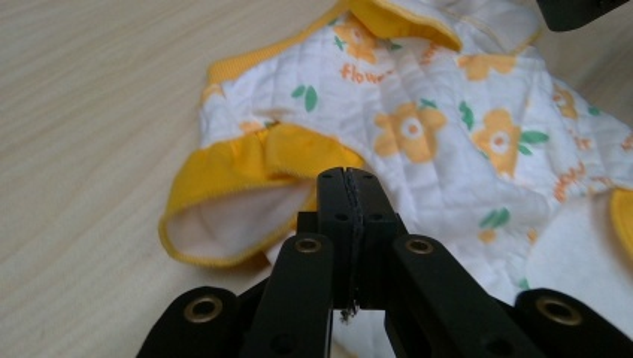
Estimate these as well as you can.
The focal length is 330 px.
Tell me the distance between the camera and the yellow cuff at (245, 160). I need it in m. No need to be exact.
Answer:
0.14 m.
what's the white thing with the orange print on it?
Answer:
it looks like a small quilted piece of clothing, probably for a baby.
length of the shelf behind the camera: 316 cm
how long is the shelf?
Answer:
the shelf is 316 cm long.
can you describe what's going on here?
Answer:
a black gripper with its jaws closed is pointing at a small white garment with yellow ruffled trim and an orange flower pattern. the garment is lying on a light surface with a wood-like grain.
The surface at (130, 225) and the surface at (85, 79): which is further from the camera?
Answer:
The surface at (85, 79).
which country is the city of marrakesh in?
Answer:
marrakesh is in morocco.
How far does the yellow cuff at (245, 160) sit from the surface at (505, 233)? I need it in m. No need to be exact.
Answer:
0.11 m.
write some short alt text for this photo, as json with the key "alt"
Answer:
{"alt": "a black gripper over a white quilted garment with yellow trim and a flower print, on a pale wood-look surface"}
